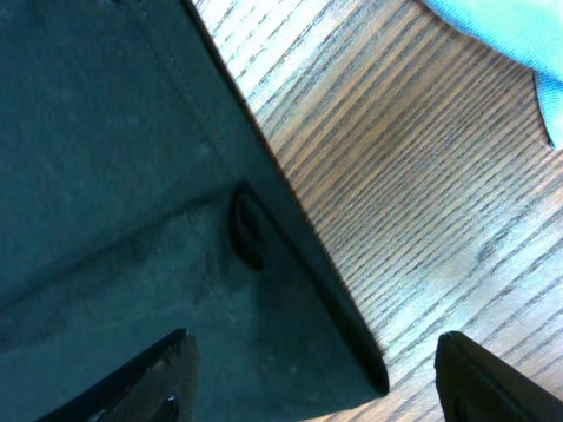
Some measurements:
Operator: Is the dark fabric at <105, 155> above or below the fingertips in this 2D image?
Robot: The dark fabric at <105, 155> appears above the fingertips in the 2D image.
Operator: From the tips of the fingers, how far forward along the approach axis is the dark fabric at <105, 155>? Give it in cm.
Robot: Close to 7.1 centimetres.
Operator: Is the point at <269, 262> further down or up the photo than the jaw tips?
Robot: The point at <269, 262> is further up in the photo.
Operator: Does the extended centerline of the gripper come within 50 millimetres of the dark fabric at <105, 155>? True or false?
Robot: False.
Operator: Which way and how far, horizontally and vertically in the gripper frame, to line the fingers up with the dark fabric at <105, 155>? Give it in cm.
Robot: Move the gripper 8.2 centimetres left and 2.9 centimetres up.
